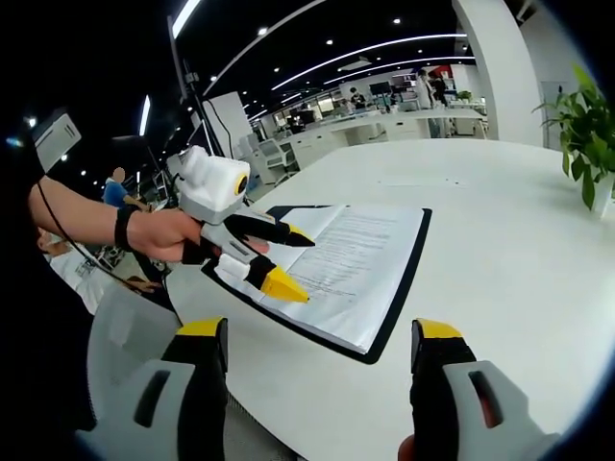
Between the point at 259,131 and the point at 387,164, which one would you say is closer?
the point at 387,164

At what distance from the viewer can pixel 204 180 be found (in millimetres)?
180

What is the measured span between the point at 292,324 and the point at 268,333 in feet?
0.13

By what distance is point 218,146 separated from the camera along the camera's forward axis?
699 mm

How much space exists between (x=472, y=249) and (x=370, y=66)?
22.394 feet

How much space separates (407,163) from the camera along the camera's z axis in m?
0.62

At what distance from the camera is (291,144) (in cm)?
293.5

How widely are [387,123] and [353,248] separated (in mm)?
2288

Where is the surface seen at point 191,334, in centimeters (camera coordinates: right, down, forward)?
(-8.3, 6.7, 10.7)

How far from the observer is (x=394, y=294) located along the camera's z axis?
23.9cm

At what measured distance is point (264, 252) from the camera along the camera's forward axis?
297 mm

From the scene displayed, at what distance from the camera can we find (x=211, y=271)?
0.46 meters

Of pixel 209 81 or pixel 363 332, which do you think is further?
pixel 209 81

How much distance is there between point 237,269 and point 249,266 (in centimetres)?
1.3

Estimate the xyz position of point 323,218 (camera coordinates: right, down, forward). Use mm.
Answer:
(19, -38, 468)

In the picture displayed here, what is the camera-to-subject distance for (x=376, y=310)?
8.78 inches

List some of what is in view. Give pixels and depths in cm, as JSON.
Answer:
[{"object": "folder", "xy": [365, 260], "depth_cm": 30.5}]

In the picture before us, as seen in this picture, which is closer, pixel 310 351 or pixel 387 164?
pixel 310 351
